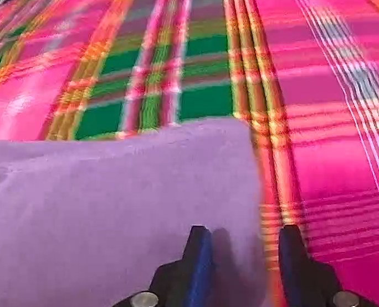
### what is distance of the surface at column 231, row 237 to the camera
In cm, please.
I'd estimate 13.4cm.

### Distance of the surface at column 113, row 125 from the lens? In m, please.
Roughly 0.210m from the viewpoint.

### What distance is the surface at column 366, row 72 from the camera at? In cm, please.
Depth: 19.2cm.

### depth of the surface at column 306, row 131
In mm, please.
It's about 171mm away.

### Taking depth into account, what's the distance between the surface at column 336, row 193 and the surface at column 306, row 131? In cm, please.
Around 4.2cm.

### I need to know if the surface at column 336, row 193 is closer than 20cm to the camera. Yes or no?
yes

